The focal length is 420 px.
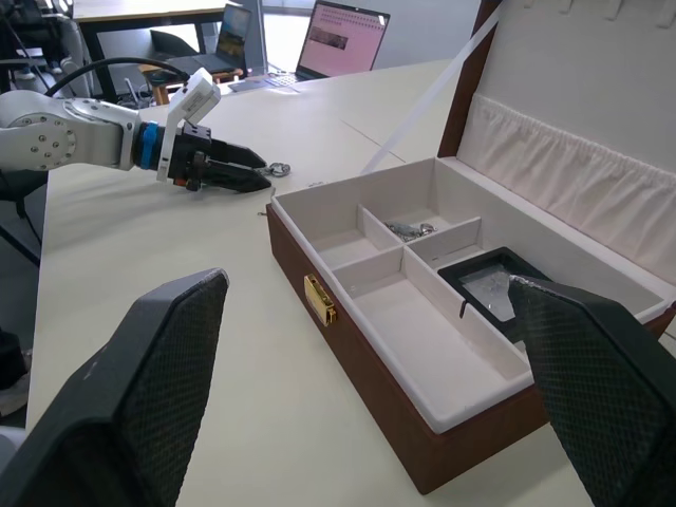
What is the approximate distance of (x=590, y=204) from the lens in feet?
0.941

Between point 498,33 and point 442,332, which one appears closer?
point 442,332

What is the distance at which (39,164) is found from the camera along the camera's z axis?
36.3cm

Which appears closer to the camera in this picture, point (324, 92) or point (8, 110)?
point (8, 110)

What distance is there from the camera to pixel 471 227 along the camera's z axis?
1.155 feet

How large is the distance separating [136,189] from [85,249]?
0.109 meters

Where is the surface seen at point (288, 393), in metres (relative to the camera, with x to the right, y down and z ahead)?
(-0.031, 0.089, 0.256)

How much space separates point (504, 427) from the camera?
0.204 m

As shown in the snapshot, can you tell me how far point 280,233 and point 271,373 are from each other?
0.108m

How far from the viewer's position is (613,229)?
0.277 m

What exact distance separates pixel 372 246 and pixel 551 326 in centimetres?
28.3

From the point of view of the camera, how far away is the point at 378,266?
12.63 inches

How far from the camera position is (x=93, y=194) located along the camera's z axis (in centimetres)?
45.0

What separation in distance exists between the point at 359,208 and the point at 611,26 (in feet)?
0.709

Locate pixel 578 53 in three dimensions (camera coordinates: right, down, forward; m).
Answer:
(0.163, -0.134, 0.278)

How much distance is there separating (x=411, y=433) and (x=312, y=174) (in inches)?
13.41

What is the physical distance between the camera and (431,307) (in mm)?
306

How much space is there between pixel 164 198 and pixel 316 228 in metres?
0.190

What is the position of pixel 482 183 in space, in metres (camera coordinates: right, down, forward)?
(0.121, -0.057, 0.351)

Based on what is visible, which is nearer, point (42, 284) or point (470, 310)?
point (470, 310)

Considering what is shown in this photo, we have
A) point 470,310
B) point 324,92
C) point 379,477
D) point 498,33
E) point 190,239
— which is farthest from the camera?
point 324,92

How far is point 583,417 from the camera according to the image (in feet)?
0.243

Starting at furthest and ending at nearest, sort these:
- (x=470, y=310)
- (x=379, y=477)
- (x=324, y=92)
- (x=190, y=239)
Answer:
(x=324, y=92), (x=190, y=239), (x=470, y=310), (x=379, y=477)
